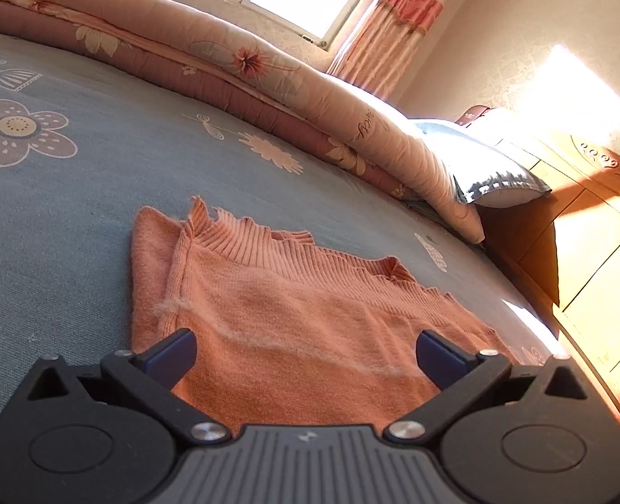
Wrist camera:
Depth of pixel x=285, y=331 from the viewer?
A: 0.09 metres
B: 0.22 metres
C: 0.05 metres
D: 0.14 metres
Answer: B
Estimate depth: pixel x=436, y=75.
A: 2.06 metres
B: 3.68 metres
Answer: A
How far away from the viewer does pixel x=336, y=235 sit?
A: 2.96 metres
B: 0.48 metres
C: 1.61 metres
D: 0.88 metres
Answer: B
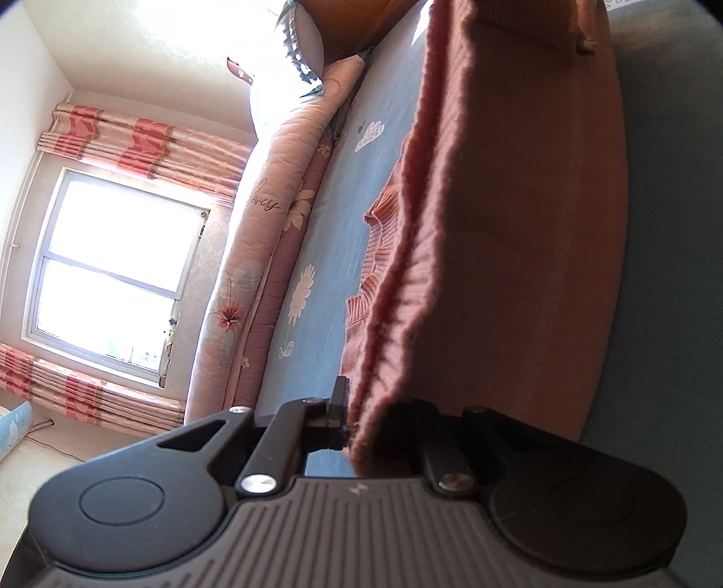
Depth of pixel x=316, y=346 from the viewer?
A: 0.29 metres
B: 0.41 metres
C: 0.59 metres
D: 0.20 metres
Answer: C
Estimate depth: pixel x=317, y=358.
A: 0.35 metres
B: 0.22 metres
C: 0.57 metres
Answer: C
How far away from the viewer does pixel x=164, y=210 sit?
A: 4.81 metres
B: 2.20 metres
Answer: B
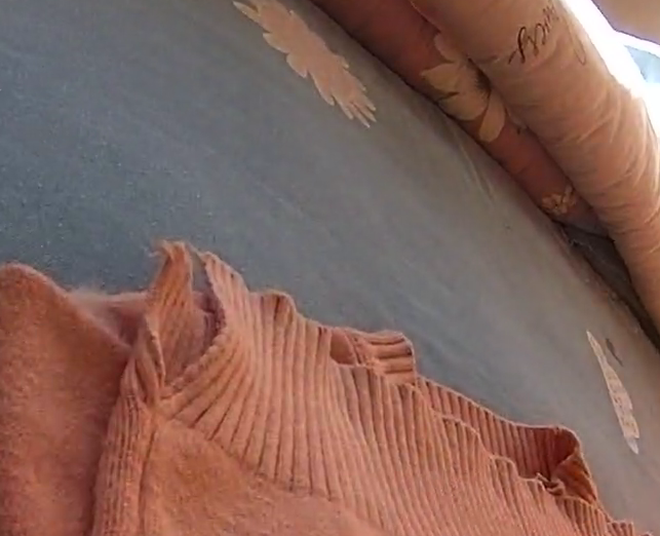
Depth of pixel x=397, y=180 from the viewer?
A: 0.76 metres
B: 1.08 metres
C: 0.53 metres
D: 1.54 metres
Answer: C
Estimate depth: pixel x=397, y=228.
A: 0.23 metres
B: 0.11 metres
C: 0.95 metres
D: 0.47 metres
Answer: D
How far away from the viewer does pixel x=587, y=43 sit?
A: 2.11 metres
B: 1.30 metres
C: 0.80 metres
D: 3.44 metres
Answer: C
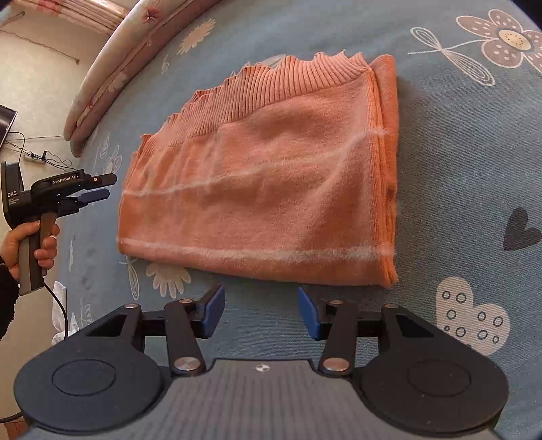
Depth of pixel x=162, y=59 from the viewer?
A: 1.19 metres
B: 0.64 metres
Answer: B
Estimate depth: pixel x=308, y=122.
A: 0.06 metres
B: 0.09 metres
C: 0.23 metres
D: 0.14 metres
Answer: C
How far away from the viewer does pixel x=432, y=64 sit?
A: 0.12 metres
B: 0.18 metres
C: 0.27 metres
D: 0.41 metres
Answer: B
